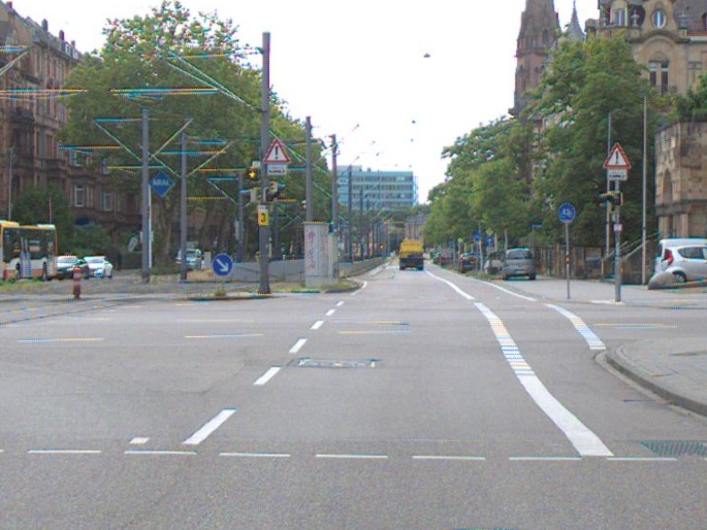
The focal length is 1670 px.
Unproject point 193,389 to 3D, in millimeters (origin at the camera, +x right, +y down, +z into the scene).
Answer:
(-1681, 1252, 17759)

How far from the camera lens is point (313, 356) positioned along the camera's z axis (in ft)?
77.1

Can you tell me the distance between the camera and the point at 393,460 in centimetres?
1194

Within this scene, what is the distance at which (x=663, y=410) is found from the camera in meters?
16.3

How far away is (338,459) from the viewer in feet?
39.1

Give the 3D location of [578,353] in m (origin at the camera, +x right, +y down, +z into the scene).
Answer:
(3.38, 1.26, 24.90)

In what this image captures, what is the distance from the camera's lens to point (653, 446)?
505 inches

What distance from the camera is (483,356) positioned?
78.5 ft

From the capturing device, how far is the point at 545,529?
8.84 metres

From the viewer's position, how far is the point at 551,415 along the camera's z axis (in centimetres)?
1562

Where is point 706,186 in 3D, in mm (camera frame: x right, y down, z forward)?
(15283, -3236, 71409)

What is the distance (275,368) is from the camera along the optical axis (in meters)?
21.4
